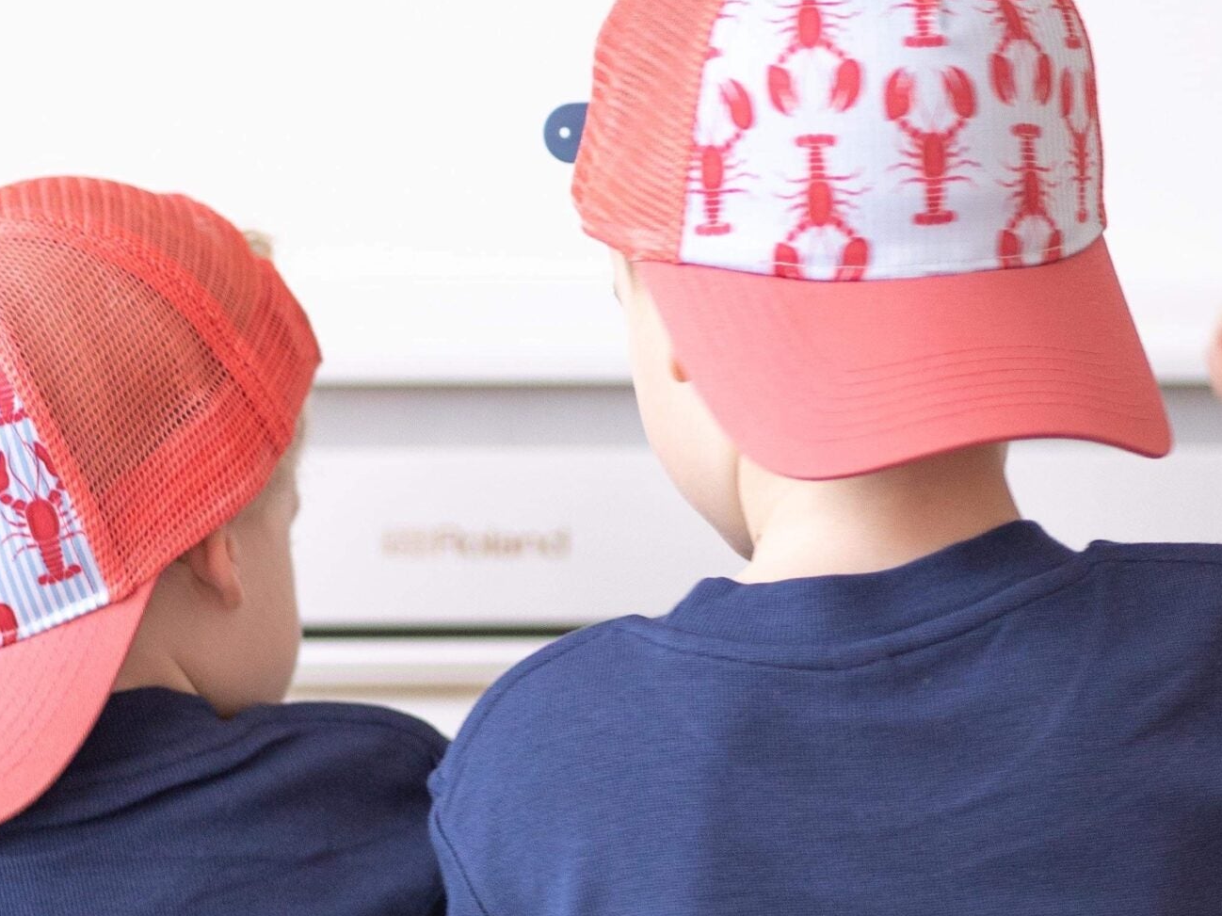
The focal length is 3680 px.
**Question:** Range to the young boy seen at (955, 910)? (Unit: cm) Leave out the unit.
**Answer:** 105.9

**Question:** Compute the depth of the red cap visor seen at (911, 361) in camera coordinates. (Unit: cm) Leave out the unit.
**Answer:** 110.3

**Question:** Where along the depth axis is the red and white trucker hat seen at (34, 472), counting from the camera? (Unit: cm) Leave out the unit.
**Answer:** 116.0

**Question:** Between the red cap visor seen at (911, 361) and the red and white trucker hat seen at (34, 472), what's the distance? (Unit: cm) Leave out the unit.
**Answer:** 27.8

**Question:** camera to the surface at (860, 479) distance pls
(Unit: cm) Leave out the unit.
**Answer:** 111.7

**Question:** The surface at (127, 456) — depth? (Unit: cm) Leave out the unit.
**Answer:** 117.9

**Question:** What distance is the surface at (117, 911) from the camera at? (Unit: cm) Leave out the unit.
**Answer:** 114.8

